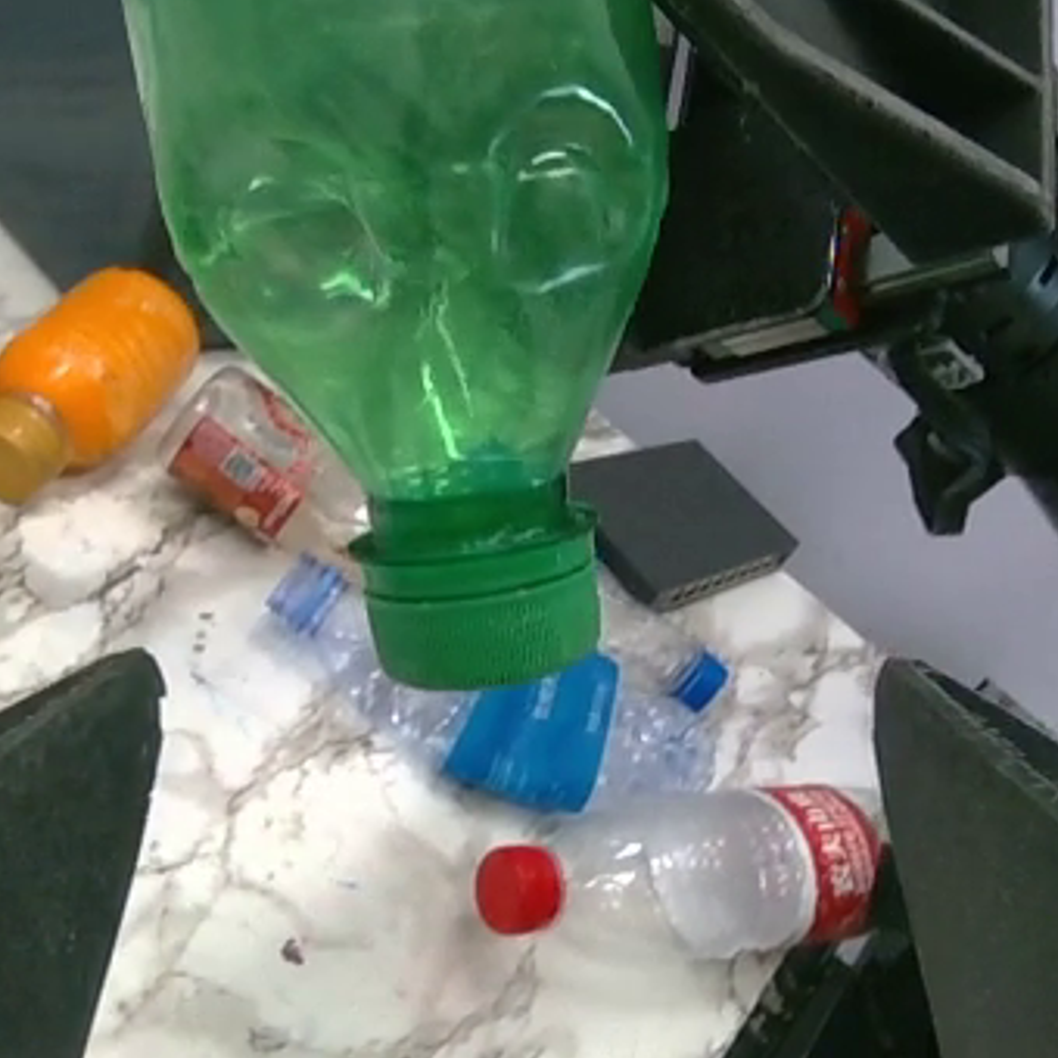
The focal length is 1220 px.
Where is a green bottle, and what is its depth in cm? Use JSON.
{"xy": [396, 42], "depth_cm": 12.7}
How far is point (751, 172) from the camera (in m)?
0.21
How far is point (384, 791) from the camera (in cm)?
48.9
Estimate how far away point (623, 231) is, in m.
0.14
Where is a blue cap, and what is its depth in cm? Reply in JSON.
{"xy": [701, 679], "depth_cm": 61.4}
